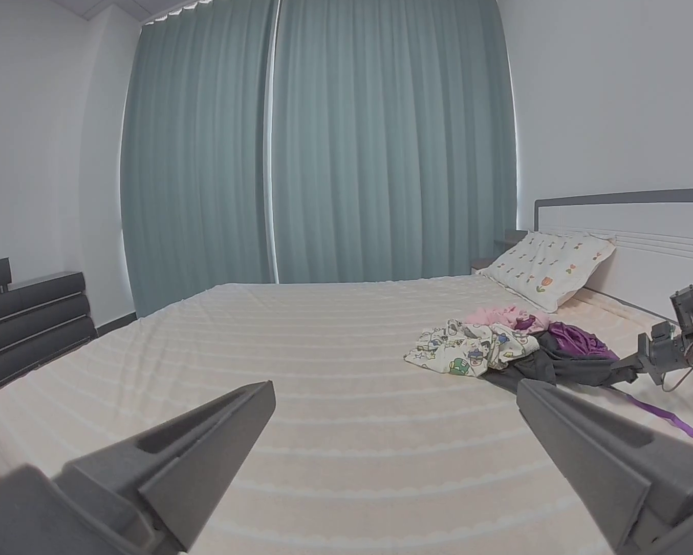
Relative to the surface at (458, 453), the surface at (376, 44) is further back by 1.1 m.
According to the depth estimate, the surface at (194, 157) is 1.9 m from the camera.
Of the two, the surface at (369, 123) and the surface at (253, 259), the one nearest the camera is the surface at (369, 123).
